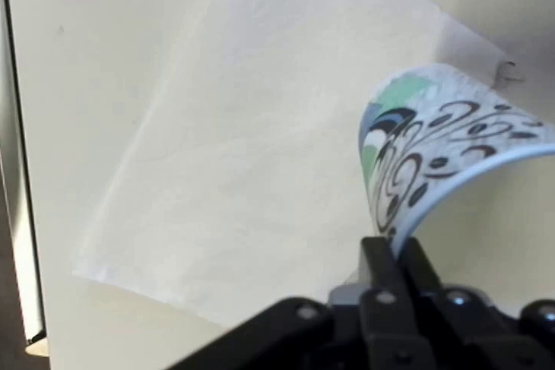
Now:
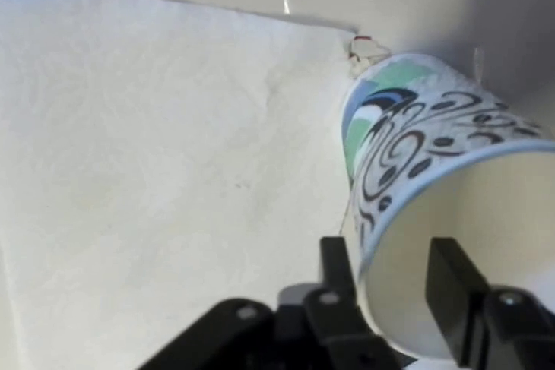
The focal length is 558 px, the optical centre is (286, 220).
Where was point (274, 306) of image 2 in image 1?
[327, 250]
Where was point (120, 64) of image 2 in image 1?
[336, 9]
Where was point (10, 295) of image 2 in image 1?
[126, 160]
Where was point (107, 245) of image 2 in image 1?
[233, 148]
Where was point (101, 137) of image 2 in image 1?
[286, 59]
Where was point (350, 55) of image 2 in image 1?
[497, 73]
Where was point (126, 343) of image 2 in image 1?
[191, 239]
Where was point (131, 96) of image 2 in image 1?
[328, 36]
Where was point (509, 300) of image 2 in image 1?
on the gripper
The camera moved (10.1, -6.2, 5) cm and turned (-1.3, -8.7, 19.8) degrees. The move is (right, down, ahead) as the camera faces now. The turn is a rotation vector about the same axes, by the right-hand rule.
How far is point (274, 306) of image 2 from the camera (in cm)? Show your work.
Same point in image 1: (327, 250)
Lens distortion: small
With the camera's turn undone = (327, 250) rotated by (1.3, 8.7, -19.8) degrees = (418, 207)
Shift in x = 418 − 274 = 144 px
Pixels from centre = 418 − 286 = 132 px
Depth = (focal length × move right − pixels from centre × move ahead) ÷ shift = (558 × 10.1 − 132 × 5) ÷ 144 = (5635.8 − 660) ÷ 144 = 4975.8 ÷ 144 = 34.6 cm
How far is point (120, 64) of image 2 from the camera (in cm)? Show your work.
Same point in image 1: (336, 9)
Lens distortion: small
With the camera's turn undone = (336, 9) rotated by (1.3, 8.7, -19.8) degrees = (343, -28)
Shift in x = 343 − 120 = 223 px
Pixels from centre = 343 − 286 = 57 px
Depth = (focal length × move right − pixels from centre × move ahead) ÷ shift = (558 × 10.1 − 57 × 5) ÷ 223 = (5635.8 − 285) ÷ 223 = 5350.8 ÷ 223 = 24.0 cm
